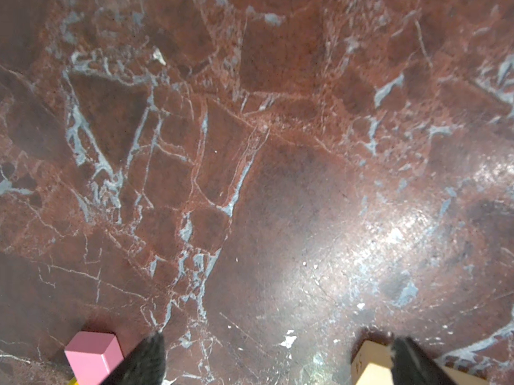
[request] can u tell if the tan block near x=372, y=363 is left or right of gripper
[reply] right
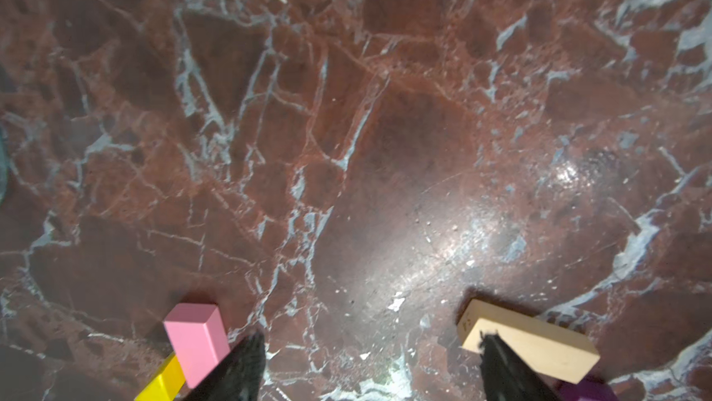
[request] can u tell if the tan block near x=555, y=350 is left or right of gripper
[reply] right
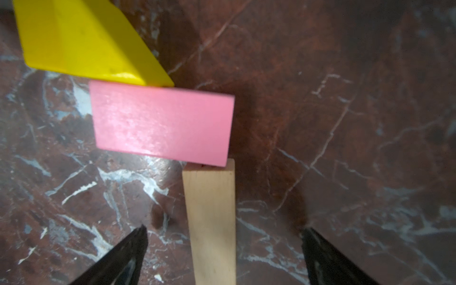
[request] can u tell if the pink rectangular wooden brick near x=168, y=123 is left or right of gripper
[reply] left
